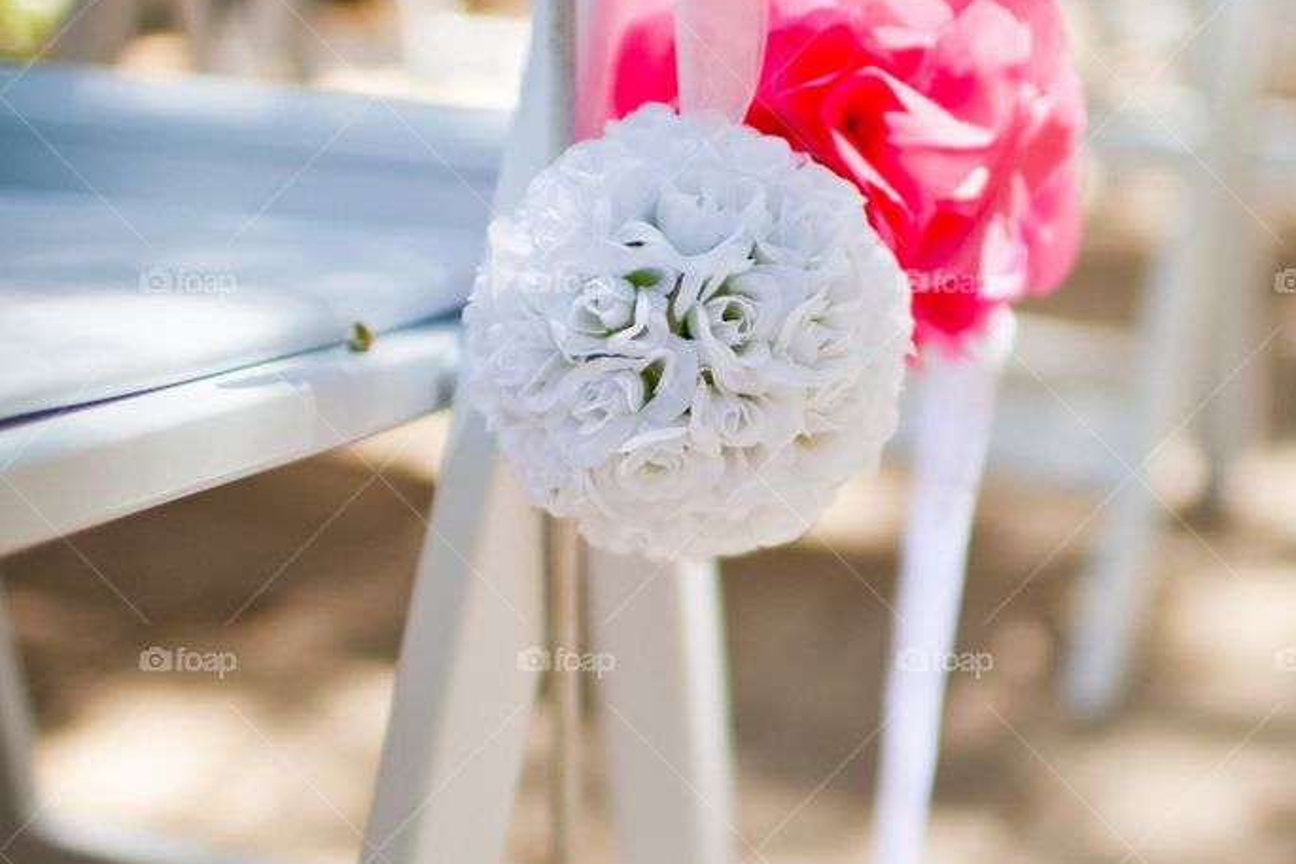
Between the pink flower ball @ <924, 116> and the surface at <222, 685>, the one more in the foreground is the pink flower ball @ <924, 116>.
The camera sees the white flower ball @ <689, 339> at a depth of 79.2 cm.
The distance from the white flower ball @ <689, 339> to the white ribbon streamer @ <914, 732> is 34.3 cm.
